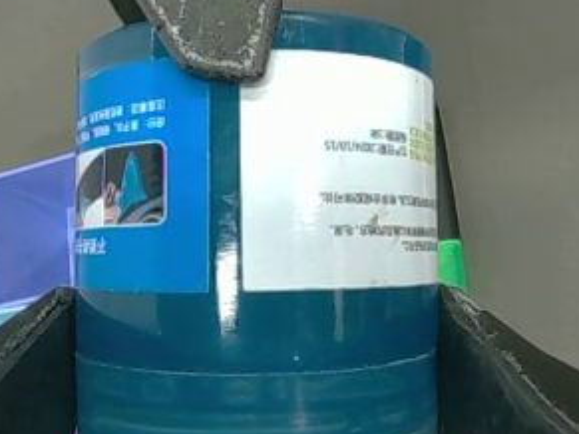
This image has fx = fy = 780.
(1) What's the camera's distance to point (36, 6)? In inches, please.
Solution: From the lens, point (36, 6) is about 20 in away.
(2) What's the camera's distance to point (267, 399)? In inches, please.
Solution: From the lens, point (267, 399) is about 4 in away.
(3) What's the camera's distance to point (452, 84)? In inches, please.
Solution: From the lens, point (452, 84) is about 16 in away.
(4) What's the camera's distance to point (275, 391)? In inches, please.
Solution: From the lens, point (275, 391) is about 4 in away.
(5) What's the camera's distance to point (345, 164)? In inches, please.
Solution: From the lens, point (345, 164) is about 5 in away.
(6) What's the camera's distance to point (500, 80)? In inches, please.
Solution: From the lens, point (500, 80) is about 16 in away.
